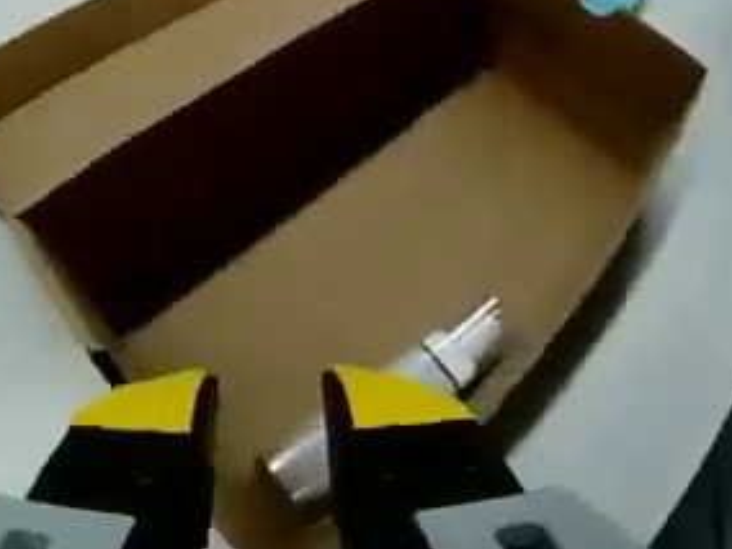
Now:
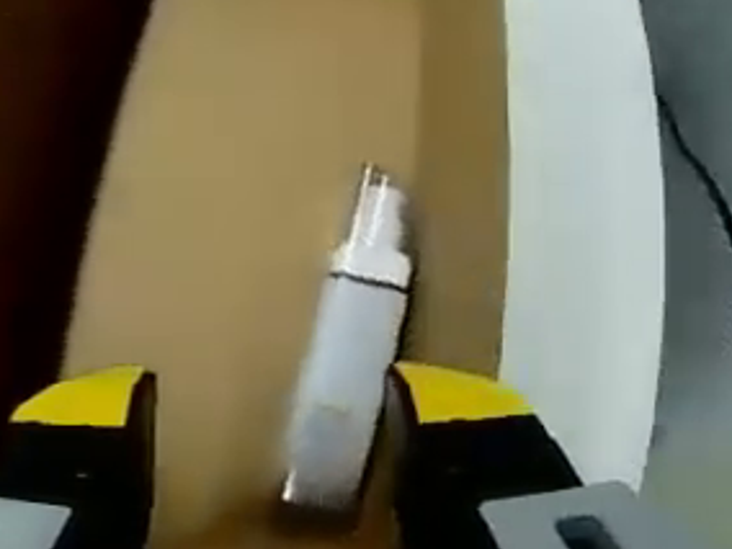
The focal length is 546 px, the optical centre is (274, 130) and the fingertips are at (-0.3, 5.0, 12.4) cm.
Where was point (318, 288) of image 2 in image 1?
[408, 349]
